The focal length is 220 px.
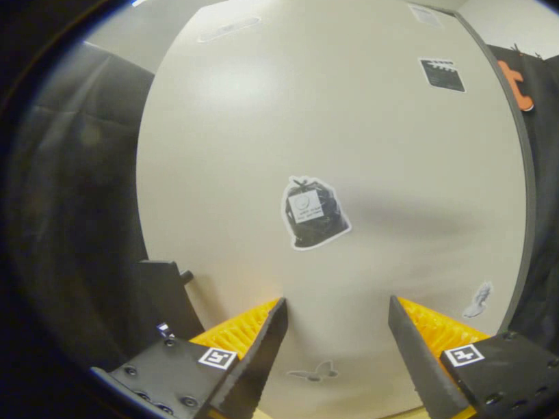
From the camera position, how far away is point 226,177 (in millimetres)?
157

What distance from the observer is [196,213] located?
162 mm

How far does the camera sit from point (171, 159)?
0.16 m

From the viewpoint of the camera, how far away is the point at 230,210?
0.16 m

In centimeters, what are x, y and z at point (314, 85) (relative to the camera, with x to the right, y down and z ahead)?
(1.9, -10.9, 14.6)

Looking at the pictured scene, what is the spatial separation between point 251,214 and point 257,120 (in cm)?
7.7

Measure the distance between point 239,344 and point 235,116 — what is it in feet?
0.55

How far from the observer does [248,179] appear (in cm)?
15.5

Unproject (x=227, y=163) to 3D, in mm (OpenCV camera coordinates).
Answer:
(-39, -38, 157)

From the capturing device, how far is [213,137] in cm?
15.8

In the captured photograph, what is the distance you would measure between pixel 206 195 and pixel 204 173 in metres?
0.02

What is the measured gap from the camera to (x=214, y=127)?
0.517 feet

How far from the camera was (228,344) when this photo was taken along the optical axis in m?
0.09

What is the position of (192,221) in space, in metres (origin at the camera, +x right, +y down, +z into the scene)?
(-0.068, 0.010, 0.163)

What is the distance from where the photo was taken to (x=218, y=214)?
16.0cm
